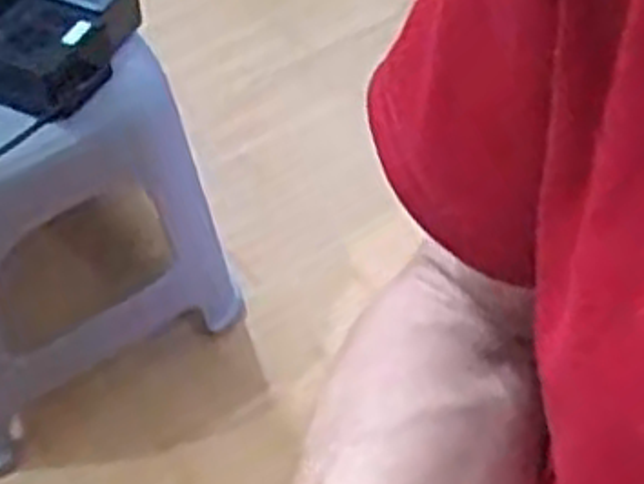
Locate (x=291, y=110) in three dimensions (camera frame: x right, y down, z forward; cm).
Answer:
(-3.3, -14.4, 126.0)

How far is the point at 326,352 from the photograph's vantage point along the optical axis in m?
1.116

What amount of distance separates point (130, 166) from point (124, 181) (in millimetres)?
13

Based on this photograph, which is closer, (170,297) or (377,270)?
(170,297)

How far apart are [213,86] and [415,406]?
94.6 cm

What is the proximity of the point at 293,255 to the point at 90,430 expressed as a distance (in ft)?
0.896

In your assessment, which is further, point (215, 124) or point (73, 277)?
point (215, 124)

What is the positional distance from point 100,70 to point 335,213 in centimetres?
39.8

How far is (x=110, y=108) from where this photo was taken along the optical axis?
34.08 inches

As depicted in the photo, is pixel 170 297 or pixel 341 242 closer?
pixel 170 297

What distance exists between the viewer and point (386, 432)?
0.349 metres

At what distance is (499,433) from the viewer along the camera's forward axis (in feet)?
1.206

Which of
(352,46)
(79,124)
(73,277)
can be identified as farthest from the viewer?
(352,46)

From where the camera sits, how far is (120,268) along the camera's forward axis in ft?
3.190

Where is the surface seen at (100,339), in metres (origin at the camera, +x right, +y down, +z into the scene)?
(-0.192, 0.084, 1.006)

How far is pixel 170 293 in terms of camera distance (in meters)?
1.034

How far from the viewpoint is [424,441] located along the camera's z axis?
0.346m

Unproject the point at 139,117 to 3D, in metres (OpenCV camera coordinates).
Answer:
(-0.142, -0.097, 0.893)

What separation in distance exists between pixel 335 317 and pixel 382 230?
0.120m

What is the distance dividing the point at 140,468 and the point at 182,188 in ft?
0.811

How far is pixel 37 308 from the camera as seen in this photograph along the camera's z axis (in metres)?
0.922

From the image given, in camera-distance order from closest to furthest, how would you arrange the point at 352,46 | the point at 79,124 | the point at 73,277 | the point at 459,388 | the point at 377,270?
the point at 459,388 < the point at 79,124 < the point at 73,277 < the point at 377,270 < the point at 352,46

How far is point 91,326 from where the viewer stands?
3.252 feet
